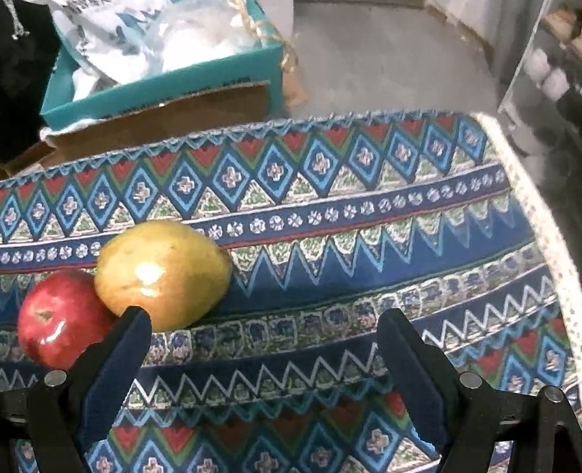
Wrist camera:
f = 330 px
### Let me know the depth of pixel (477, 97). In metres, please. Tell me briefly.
That's 0.945 metres.

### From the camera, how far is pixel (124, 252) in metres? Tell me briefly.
Looks like 0.165 metres.

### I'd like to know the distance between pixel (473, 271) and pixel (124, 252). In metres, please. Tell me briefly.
I'd say 0.237 metres.

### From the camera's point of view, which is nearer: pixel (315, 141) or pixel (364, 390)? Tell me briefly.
Pixel (364, 390) is in front.

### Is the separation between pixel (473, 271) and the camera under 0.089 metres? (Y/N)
N.

